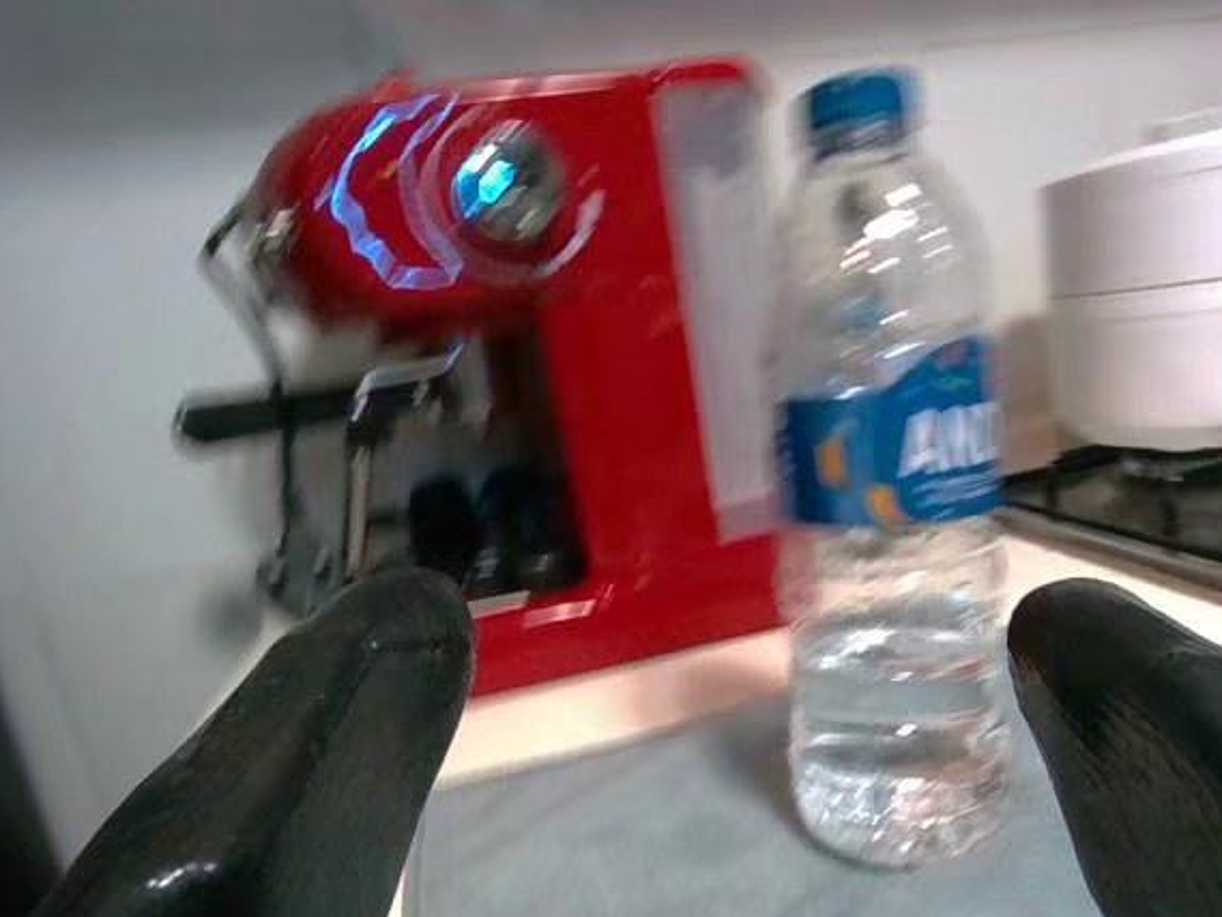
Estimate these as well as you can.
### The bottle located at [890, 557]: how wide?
roughly 2.1 inches

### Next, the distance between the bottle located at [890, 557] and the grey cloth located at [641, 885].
roughly 4.7 inches

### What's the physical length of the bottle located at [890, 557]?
roughly 8.2 inches

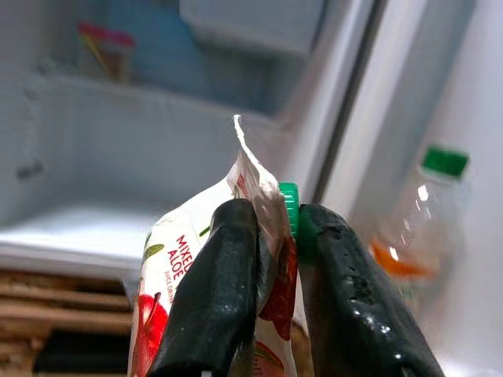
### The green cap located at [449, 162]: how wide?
roughly 0.7 inches

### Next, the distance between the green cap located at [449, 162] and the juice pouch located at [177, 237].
roughly 7.9 inches

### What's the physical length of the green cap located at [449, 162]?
roughly 1.2 inches

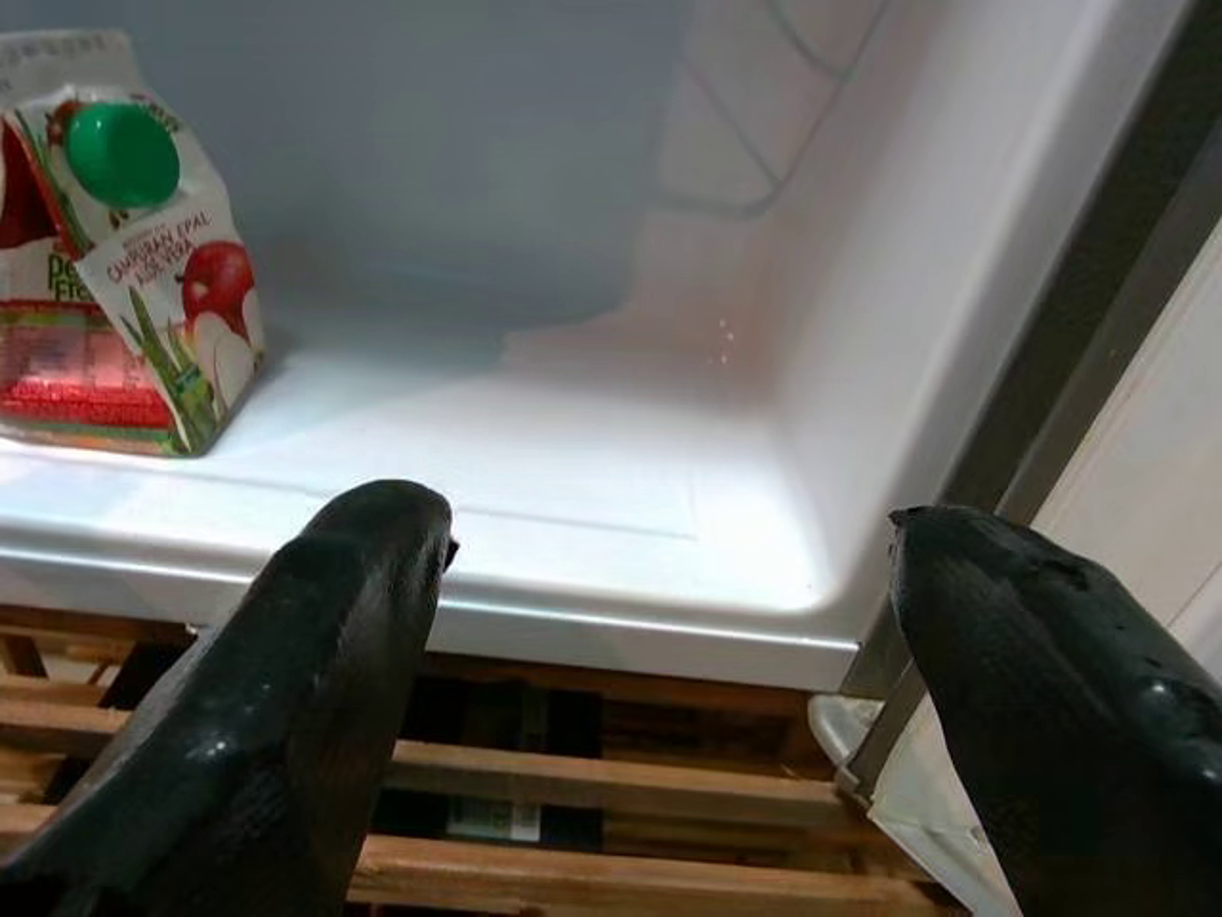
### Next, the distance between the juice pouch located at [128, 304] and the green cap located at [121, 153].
roughly 1.8 inches

